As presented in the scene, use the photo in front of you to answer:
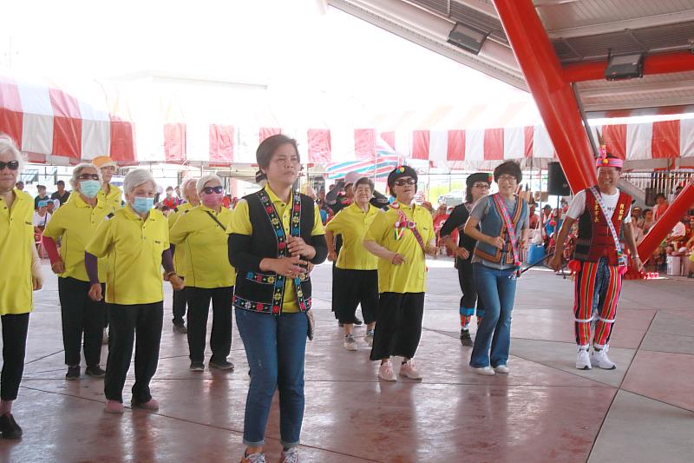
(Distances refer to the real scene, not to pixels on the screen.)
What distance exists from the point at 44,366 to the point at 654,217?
47.2 feet

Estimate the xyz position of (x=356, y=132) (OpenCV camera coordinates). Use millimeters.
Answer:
(249, -2704, 19891)

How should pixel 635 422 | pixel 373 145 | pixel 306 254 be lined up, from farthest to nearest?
pixel 373 145
pixel 635 422
pixel 306 254

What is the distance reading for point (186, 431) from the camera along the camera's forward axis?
466 centimetres

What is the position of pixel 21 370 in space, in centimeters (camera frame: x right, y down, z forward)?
(-207, 88, 462)

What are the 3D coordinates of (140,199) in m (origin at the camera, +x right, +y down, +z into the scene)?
(-1.45, -0.22, 5.08)

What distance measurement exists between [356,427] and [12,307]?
228 centimetres

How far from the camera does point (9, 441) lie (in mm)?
4469

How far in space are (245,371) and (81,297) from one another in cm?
152

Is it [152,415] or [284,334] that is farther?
[152,415]

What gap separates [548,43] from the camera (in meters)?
11.8

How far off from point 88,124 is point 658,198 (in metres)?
12.5

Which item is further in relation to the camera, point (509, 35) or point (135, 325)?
point (509, 35)

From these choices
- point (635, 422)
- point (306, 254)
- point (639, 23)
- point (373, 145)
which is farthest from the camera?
point (373, 145)

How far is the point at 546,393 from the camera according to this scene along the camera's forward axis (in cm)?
565

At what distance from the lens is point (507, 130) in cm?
1956

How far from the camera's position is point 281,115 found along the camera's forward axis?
19375 millimetres

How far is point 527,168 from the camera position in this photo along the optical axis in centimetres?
2298

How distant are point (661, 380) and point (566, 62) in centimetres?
794

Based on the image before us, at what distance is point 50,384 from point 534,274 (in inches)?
479

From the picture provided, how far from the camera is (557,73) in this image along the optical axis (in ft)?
40.2

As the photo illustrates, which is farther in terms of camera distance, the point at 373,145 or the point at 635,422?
the point at 373,145

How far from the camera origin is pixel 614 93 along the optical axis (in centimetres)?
1412
